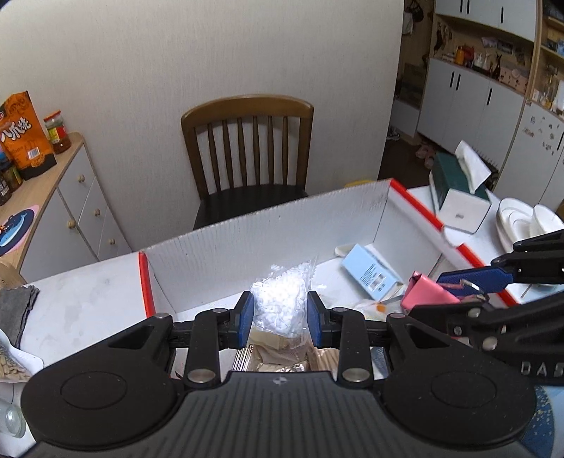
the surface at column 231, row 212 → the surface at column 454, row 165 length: 72.9 cm
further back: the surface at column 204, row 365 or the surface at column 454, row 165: The surface at column 454, row 165
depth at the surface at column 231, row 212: 93.2 cm
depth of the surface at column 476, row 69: 142.2 cm
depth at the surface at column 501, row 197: 151.0 cm
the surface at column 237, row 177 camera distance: 102.4 cm
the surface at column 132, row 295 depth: 29.3 cm
